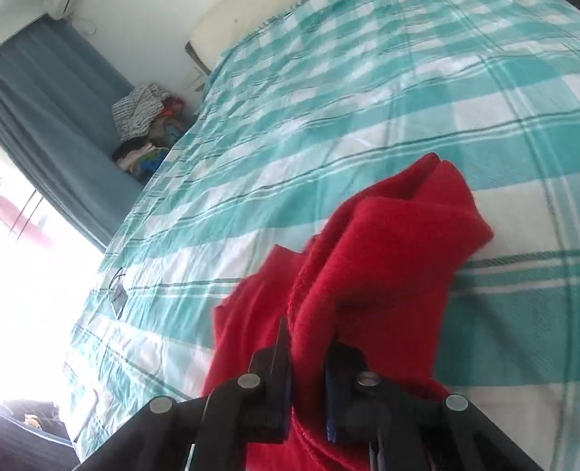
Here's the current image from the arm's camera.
The teal-and-white checked bed cover at (487, 93) — depth, in inches? Answer in JSON.
Answer:
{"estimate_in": 11}
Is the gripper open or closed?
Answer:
Closed, or nearly so
In this picture, how far from the camera is pixel (215, 196), in inches? Answer in JSON.
Answer:
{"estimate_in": 24}
By what amount is pixel (104, 332) deeper than pixel (481, 45), in inches? Answer in JSON.
Answer:
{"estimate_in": 12}
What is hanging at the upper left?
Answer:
A gray curtain
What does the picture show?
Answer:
A black gripper is at a piece of red cloth on a bed with a teal and white checked cover, with a gray curtain and a bright area to the left.
What's the camera's distance to pixel (336, 121), in inches? Answer in JSON.
Answer:
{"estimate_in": 19}
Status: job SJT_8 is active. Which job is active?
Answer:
SJT_8
